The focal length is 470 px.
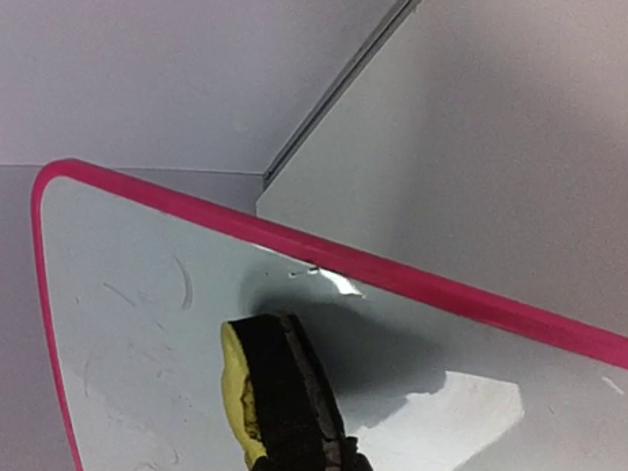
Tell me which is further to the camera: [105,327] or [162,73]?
[162,73]

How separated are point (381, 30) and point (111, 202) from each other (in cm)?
32.1

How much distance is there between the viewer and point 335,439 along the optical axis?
87mm

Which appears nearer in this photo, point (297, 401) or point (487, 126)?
point (297, 401)

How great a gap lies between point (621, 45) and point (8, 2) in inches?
17.63

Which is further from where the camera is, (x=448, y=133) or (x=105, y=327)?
(x=448, y=133)

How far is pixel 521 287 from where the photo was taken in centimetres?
22.4

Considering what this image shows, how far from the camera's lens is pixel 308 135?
0.572m

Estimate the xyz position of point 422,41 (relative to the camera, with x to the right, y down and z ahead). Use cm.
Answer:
(7.9, -14.1, 31.4)

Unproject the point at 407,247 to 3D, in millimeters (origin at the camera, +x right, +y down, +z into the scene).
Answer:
(67, 9, 330)

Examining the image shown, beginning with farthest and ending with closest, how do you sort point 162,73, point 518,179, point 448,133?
point 162,73 → point 448,133 → point 518,179

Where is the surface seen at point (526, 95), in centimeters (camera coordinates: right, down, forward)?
(11.1, -7.3, 22.0)

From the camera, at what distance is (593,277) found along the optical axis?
0.596ft

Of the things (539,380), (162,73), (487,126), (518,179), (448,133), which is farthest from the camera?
(162,73)

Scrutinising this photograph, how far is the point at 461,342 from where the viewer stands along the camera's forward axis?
0.108 meters

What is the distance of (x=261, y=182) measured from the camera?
0.795 meters

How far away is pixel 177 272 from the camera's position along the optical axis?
133 millimetres

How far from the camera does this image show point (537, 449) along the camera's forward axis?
109mm

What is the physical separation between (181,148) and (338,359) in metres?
0.601

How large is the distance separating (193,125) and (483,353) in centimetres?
55.8

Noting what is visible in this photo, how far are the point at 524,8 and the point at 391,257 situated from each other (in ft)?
0.663

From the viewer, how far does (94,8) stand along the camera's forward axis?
35.0 cm

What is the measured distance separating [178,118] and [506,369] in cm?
55.1
